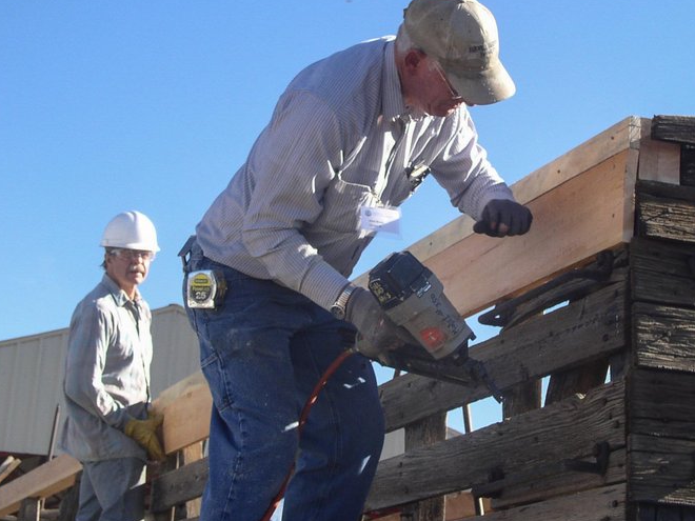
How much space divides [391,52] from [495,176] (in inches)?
27.6

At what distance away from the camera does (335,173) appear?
384 centimetres

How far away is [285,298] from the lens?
3.98 m

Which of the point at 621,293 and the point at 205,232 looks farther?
the point at 205,232

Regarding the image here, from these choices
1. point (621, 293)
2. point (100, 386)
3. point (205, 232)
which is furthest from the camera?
point (100, 386)

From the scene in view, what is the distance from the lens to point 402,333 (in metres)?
3.68

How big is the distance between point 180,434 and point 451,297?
2398 millimetres

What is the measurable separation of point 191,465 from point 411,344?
2.67 m

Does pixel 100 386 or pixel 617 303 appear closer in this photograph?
pixel 617 303

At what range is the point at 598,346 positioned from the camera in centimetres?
352

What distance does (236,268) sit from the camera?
3.97 m

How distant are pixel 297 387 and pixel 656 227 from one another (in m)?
1.31

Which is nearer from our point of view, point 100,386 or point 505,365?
point 505,365

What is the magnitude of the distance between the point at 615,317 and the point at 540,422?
472mm

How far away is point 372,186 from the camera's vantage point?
13.0 feet

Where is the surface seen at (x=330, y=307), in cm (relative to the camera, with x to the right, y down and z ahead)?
(-5, 14, 366)

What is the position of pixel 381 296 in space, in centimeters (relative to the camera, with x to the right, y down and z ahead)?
(10, 11, 359)

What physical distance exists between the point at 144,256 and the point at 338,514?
3368 millimetres

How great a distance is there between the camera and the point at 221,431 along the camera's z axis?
3.94 meters

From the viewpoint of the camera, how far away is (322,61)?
391 cm

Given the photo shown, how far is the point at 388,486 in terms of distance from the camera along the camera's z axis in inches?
184

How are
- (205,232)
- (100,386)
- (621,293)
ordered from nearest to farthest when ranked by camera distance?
(621,293) → (205,232) → (100,386)

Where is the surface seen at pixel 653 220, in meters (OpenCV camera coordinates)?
(0.89, -0.12, 3.45)
